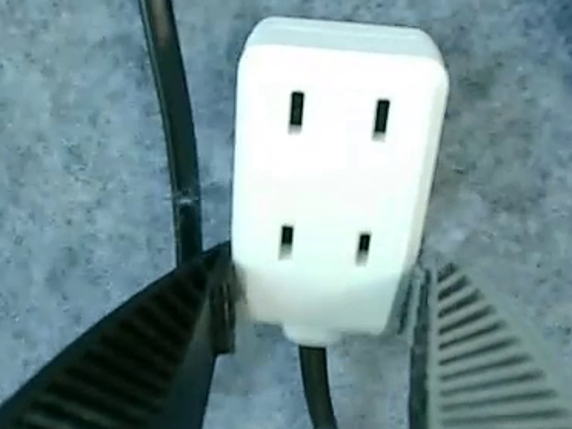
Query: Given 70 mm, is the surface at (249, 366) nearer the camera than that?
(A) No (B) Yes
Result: (A)
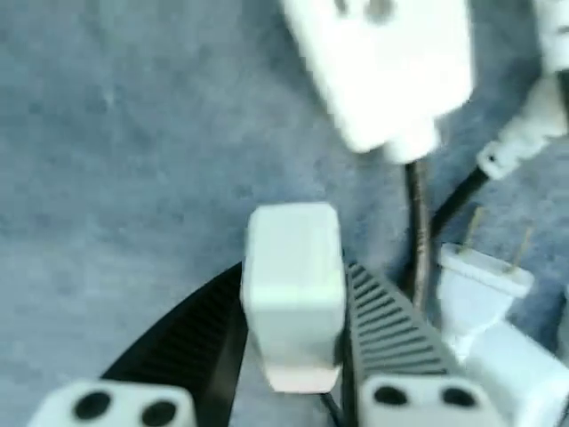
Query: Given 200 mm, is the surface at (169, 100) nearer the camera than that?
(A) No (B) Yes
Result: (B)
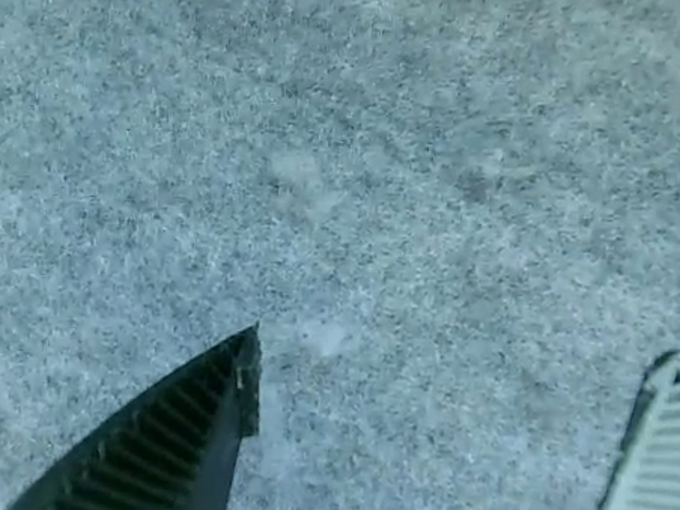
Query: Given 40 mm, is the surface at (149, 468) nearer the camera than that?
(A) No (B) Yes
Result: (A)
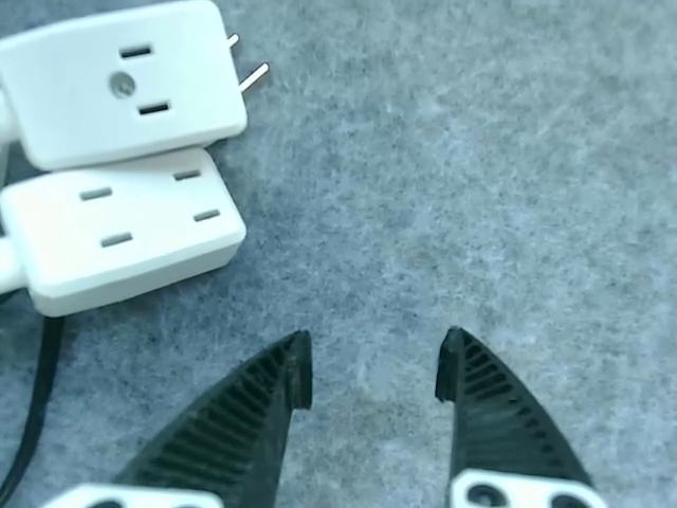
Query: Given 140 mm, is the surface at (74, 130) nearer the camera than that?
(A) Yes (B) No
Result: (A)
